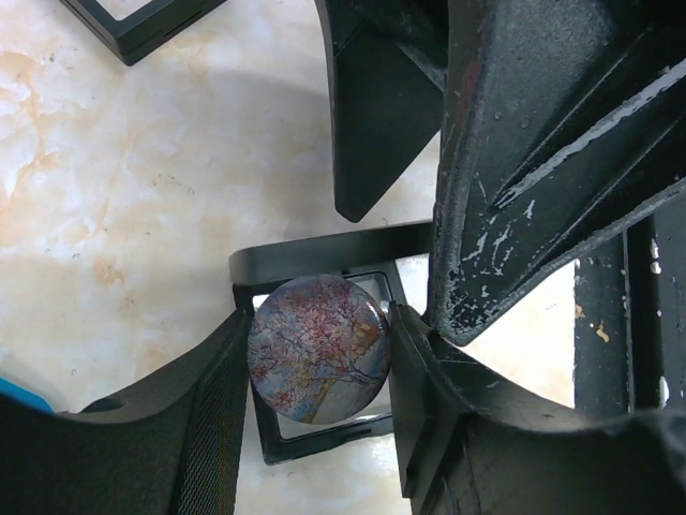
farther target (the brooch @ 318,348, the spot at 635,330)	spot at 635,330
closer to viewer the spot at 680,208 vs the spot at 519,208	spot at 519,208
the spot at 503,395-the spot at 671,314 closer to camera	spot at 503,395
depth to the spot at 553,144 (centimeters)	9.4
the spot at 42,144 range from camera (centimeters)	20.1
